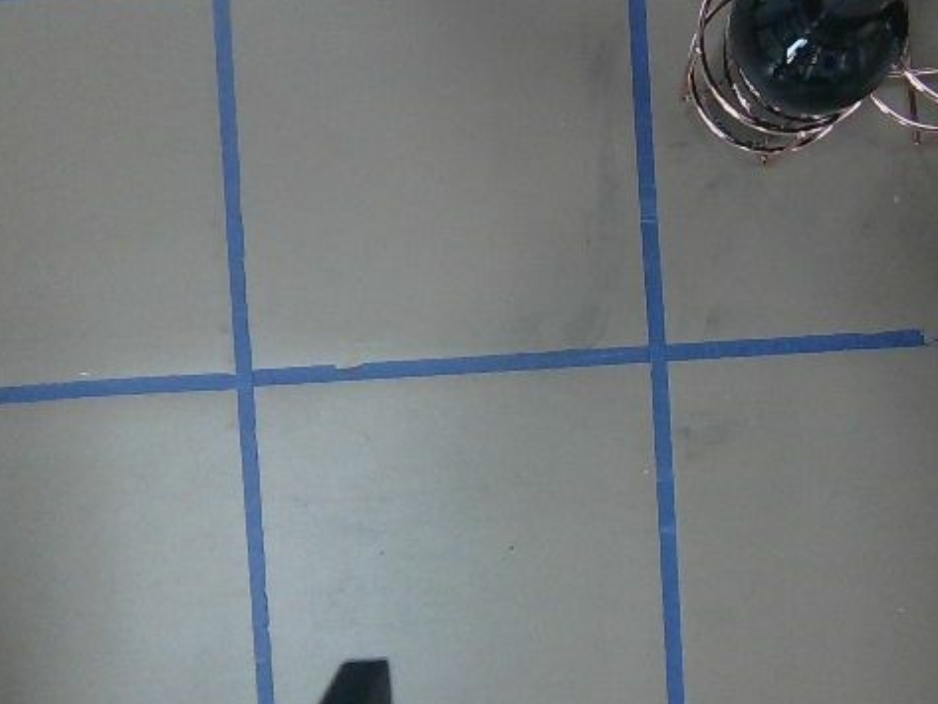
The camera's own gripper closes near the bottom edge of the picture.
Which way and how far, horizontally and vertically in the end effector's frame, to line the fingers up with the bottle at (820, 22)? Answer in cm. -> Move the gripper 7 cm to the right and 16 cm up.
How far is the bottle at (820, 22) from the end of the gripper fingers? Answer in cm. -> About 26 cm from the bottle at (820, 22).
